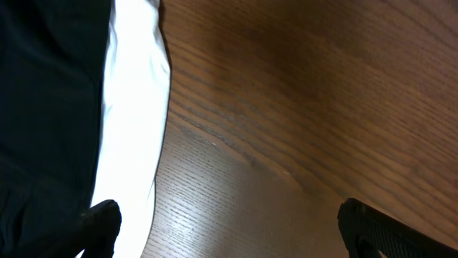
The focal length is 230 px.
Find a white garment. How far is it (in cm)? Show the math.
Pixel: (137, 70)
Edges: (102, 125), (163, 131)
Apparent size = sqrt((163 - 102)^2 + (131 - 125)^2) = 61 px
True size: about 5.8 cm
Depth = focal length * true size / apparent size = 230 * 5.8 / 61 = 21.9 cm
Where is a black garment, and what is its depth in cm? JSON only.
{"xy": [53, 29], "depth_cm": 20.2}
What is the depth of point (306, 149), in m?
0.24
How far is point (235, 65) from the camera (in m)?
0.23
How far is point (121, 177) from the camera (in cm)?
23.2
